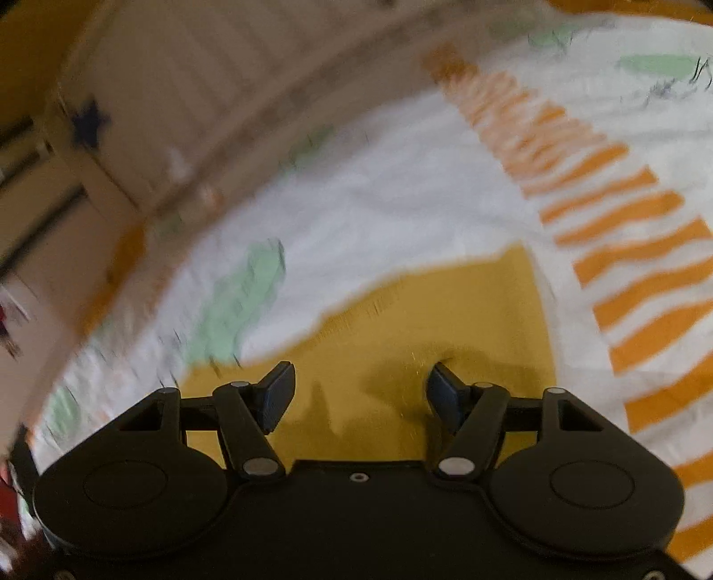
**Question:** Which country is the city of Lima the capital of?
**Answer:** Lima is the capital of Peru.

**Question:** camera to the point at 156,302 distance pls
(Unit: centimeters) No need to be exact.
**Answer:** 71

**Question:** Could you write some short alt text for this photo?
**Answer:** A black robot gripper in front of a yellow cloth on patterned white fabric.

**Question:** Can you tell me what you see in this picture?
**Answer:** A mustard-yellow cloth lies on white fabric patterned with orange stripes and green shapes, with my black gripper in front and a blurry room behind.

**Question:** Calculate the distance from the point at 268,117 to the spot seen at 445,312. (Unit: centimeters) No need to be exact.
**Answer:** 98

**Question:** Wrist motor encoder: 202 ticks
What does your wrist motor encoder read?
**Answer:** My wrist motor encoder reads 202 ticks.

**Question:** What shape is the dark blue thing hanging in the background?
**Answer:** It is shaped like a star.

